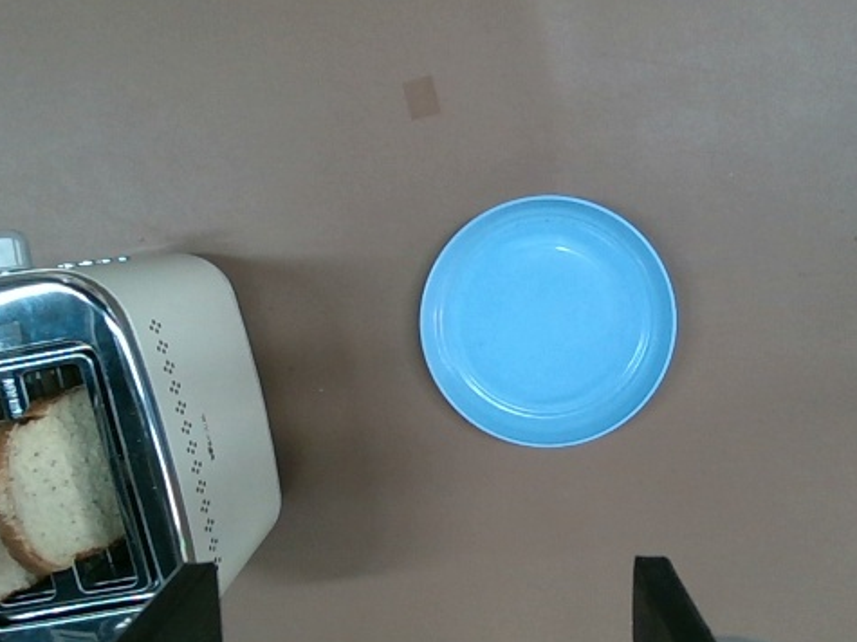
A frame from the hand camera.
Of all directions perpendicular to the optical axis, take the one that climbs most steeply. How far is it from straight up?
roughly 79 degrees
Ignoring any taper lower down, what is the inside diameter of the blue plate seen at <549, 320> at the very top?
roughly 0.185 m
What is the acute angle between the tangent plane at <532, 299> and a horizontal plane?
roughly 1 degree
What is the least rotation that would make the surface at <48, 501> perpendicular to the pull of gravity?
roughly 61 degrees
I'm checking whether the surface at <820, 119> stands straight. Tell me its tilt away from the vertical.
roughly 90 degrees
